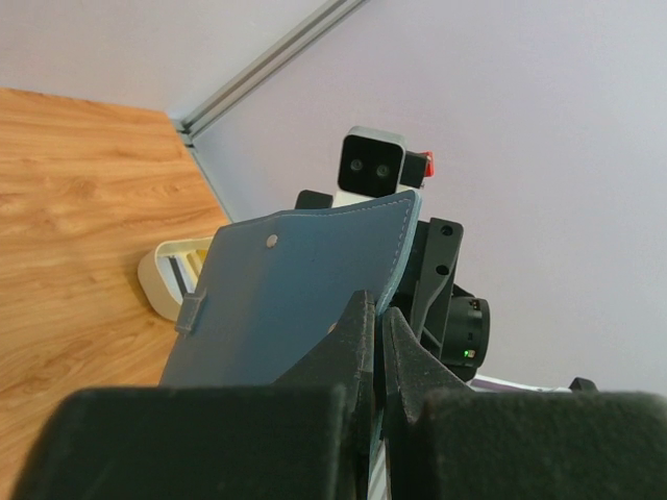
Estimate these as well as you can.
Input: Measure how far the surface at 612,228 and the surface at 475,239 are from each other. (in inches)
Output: 8.6 inches.
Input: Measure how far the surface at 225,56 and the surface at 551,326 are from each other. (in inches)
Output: 28.2 inches.
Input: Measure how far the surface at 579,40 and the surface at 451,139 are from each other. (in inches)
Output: 9.5 inches.
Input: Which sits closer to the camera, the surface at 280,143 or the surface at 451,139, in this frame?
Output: The surface at 451,139.
